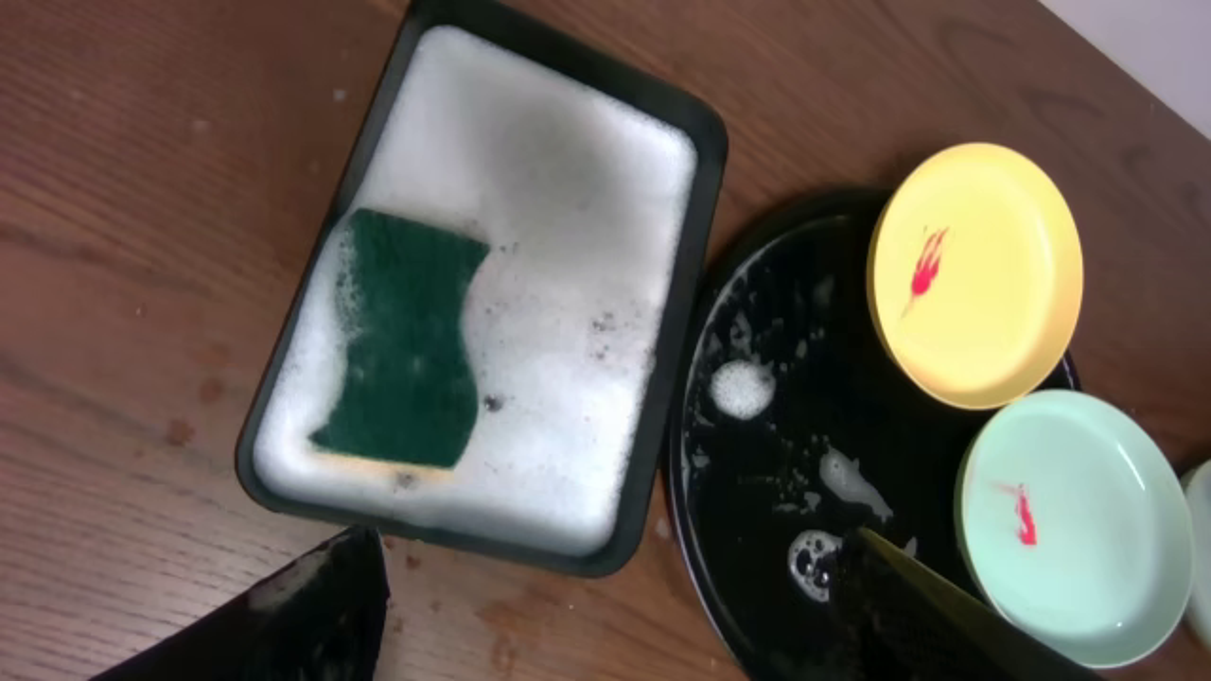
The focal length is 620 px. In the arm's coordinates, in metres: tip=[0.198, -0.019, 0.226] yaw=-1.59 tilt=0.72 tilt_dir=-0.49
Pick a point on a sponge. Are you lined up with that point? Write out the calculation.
Sponge: pixel (403, 360)
Where the gripper would land, going straight down: (436, 479)
Error right in the image ~ -0.019 m
Error up in the image ~ 0.056 m
Image right, in the arm's axes = (cos(yaw), sin(yaw)) = (cos(-1.59), sin(-1.59)) = (-0.019, -1.000)
Image up, in the arm's axes = (-sin(yaw), cos(yaw)) = (1.000, -0.019)
Move = error right * image right + error up * image up = -0.019 * (-0.019, -1.000) + 0.056 * (1.000, -0.019) = (0.056, 0.018) m
New position = tip + move = (0.198, -0.019) + (0.056, 0.018) = (0.254, -0.001) m
Distance to move = sqrt(0.056**2 + 0.018**2) = 0.059 m
Lined up (within 0.02 m)? 0.059 >= 0.02, so no
